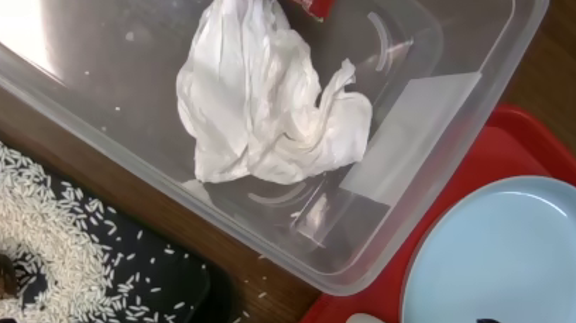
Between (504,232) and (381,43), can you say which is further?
(504,232)

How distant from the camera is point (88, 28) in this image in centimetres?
26.5

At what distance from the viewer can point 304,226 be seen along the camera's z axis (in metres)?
0.303

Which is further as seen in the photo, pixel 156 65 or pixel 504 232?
pixel 504 232

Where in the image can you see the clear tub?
(462, 11)

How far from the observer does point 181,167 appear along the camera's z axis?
280 millimetres

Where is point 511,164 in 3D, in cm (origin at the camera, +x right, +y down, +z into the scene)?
(16.3, 0.3, 34.9)

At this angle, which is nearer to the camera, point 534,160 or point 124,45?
point 124,45

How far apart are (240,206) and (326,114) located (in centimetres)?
7.9

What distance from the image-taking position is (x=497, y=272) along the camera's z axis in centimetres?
34.5

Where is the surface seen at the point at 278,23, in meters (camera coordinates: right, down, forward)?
(-0.006, -0.082, 0.278)

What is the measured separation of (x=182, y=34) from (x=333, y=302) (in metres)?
0.202

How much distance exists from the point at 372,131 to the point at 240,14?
0.107 m

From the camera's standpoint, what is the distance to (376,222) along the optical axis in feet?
0.757

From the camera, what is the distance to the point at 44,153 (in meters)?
0.263

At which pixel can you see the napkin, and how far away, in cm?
(271, 105), 27.4 cm

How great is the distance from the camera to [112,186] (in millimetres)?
274

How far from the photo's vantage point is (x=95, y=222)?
27.0cm

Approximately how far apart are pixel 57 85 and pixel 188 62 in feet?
0.258
